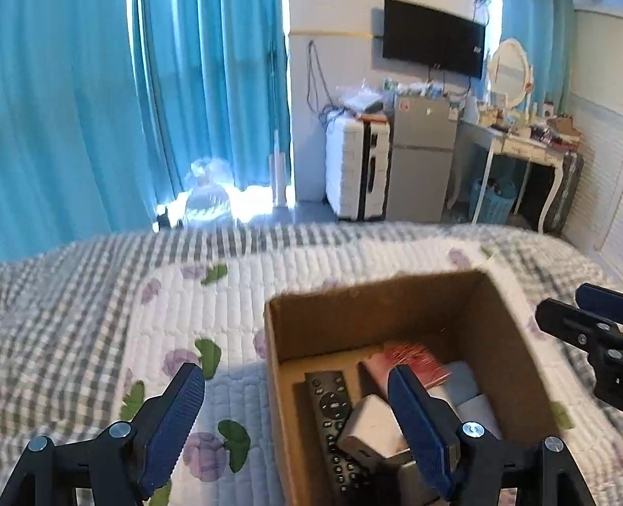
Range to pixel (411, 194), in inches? 68.6in
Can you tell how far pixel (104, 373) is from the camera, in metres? 0.240m
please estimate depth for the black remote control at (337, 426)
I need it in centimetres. 23.7cm
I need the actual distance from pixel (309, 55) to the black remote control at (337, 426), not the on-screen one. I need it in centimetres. 190.8cm
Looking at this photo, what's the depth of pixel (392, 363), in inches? 11.2in
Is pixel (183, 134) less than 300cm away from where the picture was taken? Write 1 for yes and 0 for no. 1
